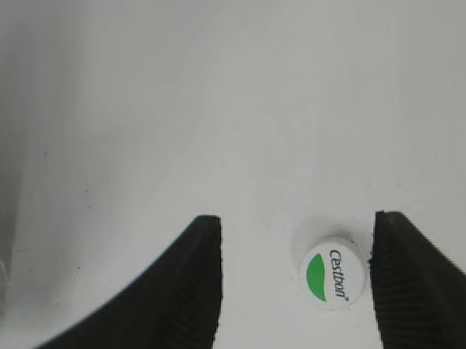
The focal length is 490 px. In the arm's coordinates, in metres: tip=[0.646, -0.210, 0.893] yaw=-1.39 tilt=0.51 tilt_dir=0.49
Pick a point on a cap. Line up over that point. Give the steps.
Cap: pixel (332, 275)
Going straight down, the gripper lands at: (333, 213)
Error right in the image ≈ 0.000 m
Error up in the image ≈ -0.027 m
Image right, in the arm's axes = (cos(yaw), sin(yaw)) = (cos(-1.39), sin(-1.39)) = (0.180, -0.984)
Image up, in the arm's axes = (-sin(yaw), cos(yaw)) = (0.984, 0.180)
Move = error right · image right + error up · image up = 0.000 · (0.180, -0.984) + (-0.027) · (0.984, 0.180) = (-0.027, -0.005) m
Goal = tip + move = (0.646, -0.210) + (-0.027, -0.005) = (0.619, -0.215) m
Distance to move = √((-0.027)² + (-0.005)²) = 0.027 m
Lined up to begin with (within 0.02 m)? 0.027 ≥ 0.02, so no
